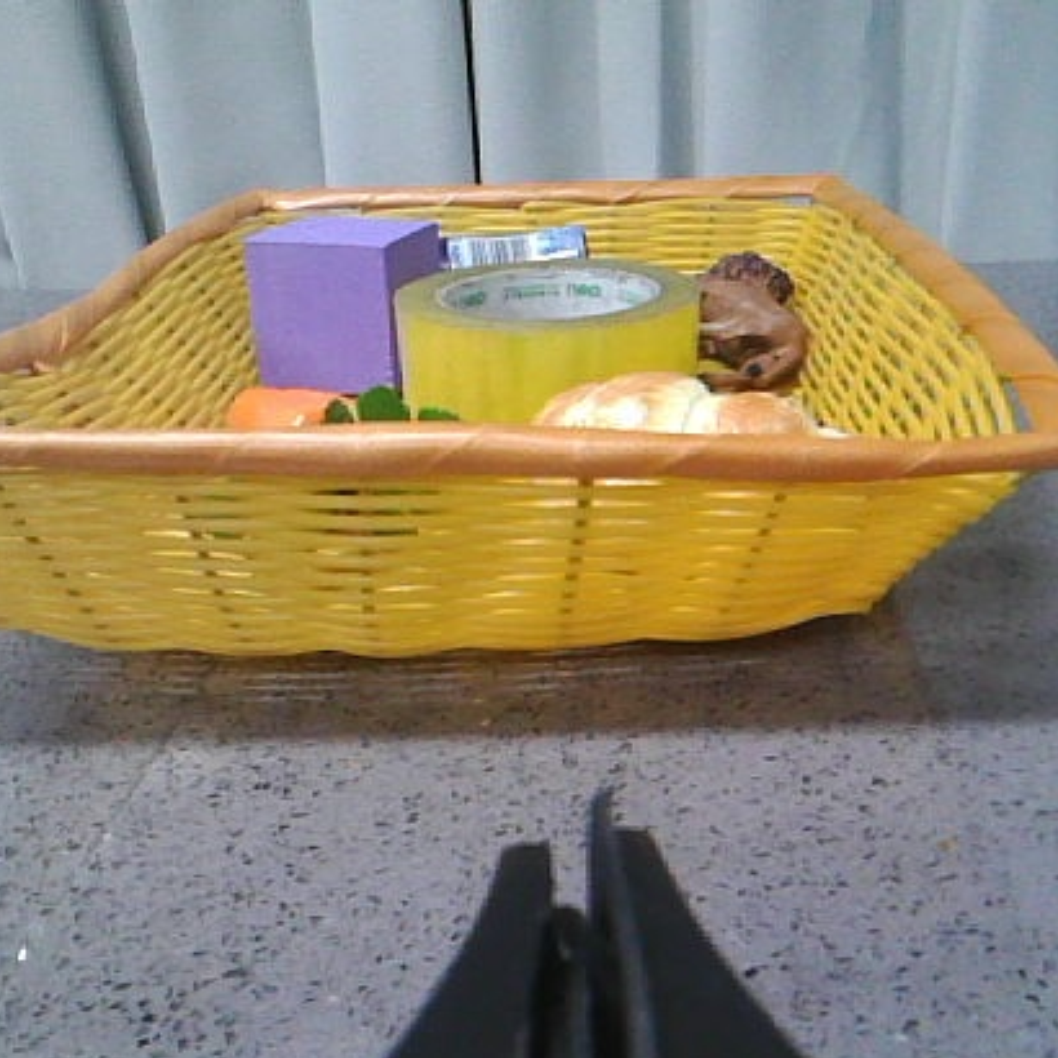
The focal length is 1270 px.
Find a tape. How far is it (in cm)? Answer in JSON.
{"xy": [545, 339], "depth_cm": 41.4}
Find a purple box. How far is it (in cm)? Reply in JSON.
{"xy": [339, 290], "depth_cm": 49.4}
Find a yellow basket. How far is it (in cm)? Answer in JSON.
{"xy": [439, 504], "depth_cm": 26.4}
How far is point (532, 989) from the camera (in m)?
0.086
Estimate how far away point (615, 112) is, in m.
0.709
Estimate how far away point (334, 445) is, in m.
0.254
